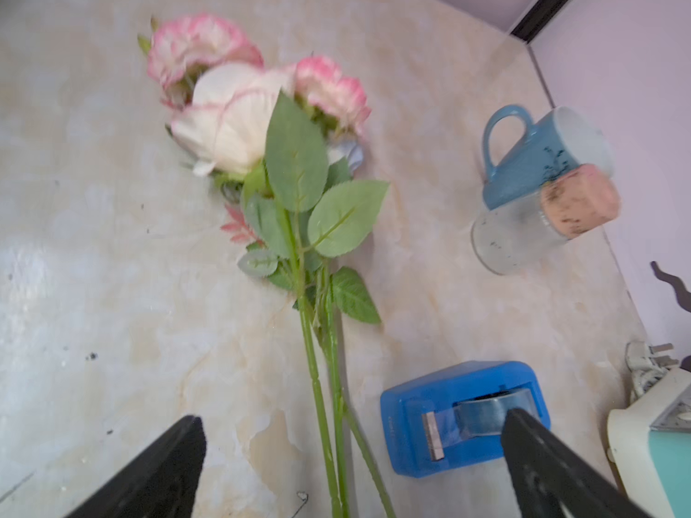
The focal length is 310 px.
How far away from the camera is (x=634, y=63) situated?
1.480ft

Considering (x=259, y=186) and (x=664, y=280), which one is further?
(x=664, y=280)

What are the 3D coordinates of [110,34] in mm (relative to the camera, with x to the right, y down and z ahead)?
(-188, -167, 251)

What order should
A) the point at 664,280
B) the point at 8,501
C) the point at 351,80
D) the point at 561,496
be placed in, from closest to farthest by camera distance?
1. the point at 561,496
2. the point at 8,501
3. the point at 351,80
4. the point at 664,280

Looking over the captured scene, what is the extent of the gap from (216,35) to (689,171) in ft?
1.896

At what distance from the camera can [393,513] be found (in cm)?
21.2

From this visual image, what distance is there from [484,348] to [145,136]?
12.97 inches

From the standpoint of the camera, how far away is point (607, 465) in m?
0.299

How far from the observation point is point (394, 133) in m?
0.343

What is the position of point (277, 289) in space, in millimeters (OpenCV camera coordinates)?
(-51, 21, 233)

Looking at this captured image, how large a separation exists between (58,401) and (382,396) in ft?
0.630

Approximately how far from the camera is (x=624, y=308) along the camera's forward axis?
402mm

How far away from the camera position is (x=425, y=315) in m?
0.276

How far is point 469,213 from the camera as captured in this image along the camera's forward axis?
34.7 cm

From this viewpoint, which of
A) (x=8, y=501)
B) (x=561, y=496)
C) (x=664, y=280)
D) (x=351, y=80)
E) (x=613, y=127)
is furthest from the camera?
(x=613, y=127)

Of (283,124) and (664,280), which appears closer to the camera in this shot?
(283,124)

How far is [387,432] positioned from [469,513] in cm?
8.9

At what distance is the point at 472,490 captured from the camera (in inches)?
9.39

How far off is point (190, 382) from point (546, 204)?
0.299m

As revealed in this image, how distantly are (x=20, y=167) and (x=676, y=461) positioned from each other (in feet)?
1.726

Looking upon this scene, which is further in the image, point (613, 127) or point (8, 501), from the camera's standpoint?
point (613, 127)

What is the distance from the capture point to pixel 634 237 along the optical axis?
1.466 feet

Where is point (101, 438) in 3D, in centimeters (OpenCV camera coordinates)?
(-13.0, 8.9, 17.0)
